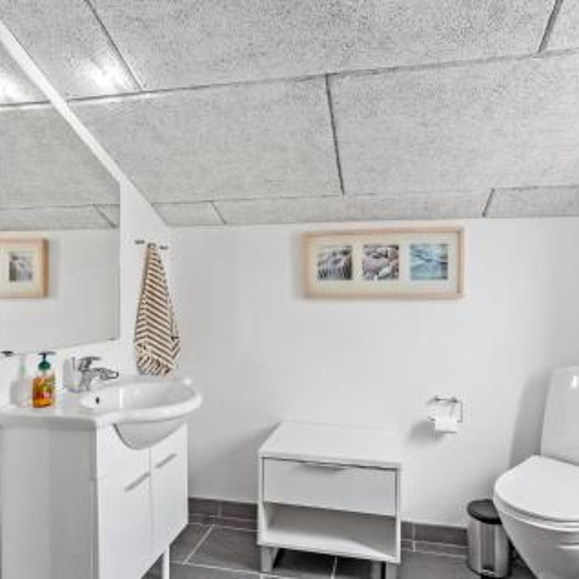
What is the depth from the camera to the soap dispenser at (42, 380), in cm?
153.5
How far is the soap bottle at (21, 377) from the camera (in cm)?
152.5
